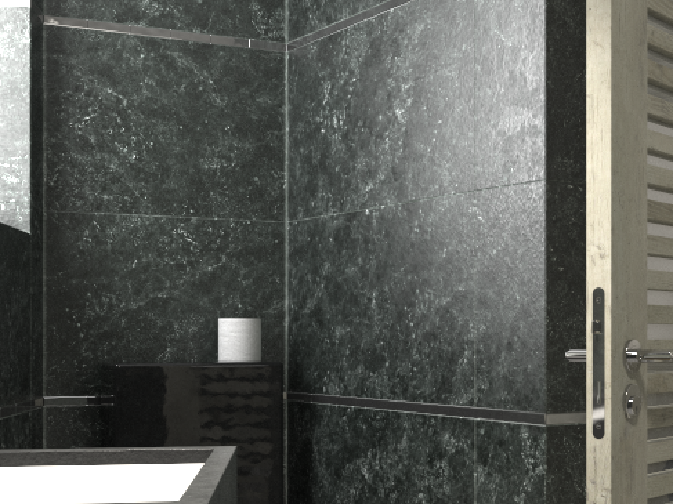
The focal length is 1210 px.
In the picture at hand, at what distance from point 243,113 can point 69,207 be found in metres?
0.62

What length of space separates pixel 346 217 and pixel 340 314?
29cm

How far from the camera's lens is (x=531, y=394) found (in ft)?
9.24

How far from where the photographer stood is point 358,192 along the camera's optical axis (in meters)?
3.58

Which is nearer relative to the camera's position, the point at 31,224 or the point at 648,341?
the point at 648,341

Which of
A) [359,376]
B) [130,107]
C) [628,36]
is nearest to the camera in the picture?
[628,36]

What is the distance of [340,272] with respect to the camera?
366 cm

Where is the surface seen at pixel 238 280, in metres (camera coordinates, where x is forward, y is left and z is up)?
(3.92, 0.30, -0.09)

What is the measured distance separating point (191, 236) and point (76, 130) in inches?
17.9

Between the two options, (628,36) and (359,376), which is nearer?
(628,36)

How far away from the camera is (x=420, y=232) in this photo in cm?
327

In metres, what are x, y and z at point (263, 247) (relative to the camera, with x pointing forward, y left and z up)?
(3.95, 0.23, 0.01)

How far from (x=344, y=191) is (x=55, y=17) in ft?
3.25

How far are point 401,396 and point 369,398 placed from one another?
18 cm

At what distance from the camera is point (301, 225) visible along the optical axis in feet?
12.8

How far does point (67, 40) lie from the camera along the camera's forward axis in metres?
3.79

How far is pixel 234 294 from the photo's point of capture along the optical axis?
12.8ft

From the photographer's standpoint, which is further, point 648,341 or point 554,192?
point 554,192

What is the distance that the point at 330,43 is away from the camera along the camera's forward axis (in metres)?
3.76

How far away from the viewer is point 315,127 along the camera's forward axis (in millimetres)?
3826

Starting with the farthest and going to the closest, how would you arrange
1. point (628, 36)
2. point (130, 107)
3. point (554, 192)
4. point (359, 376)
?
point (130, 107) → point (359, 376) → point (554, 192) → point (628, 36)

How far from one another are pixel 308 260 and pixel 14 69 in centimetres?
99

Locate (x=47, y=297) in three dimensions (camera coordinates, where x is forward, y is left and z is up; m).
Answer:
(3.72, 0.84, -0.14)
